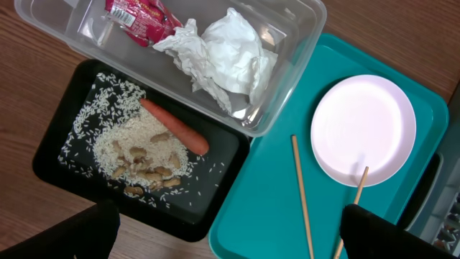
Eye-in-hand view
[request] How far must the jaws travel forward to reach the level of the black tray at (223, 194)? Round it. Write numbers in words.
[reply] Twenty-two centimetres.
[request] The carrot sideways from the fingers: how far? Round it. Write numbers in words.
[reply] Left: eight centimetres.
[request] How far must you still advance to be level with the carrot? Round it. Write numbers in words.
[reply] Twenty-five centimetres.
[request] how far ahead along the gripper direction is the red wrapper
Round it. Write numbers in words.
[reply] Thirty centimetres.
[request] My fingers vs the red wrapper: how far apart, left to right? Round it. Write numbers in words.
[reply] Left: thirteen centimetres.
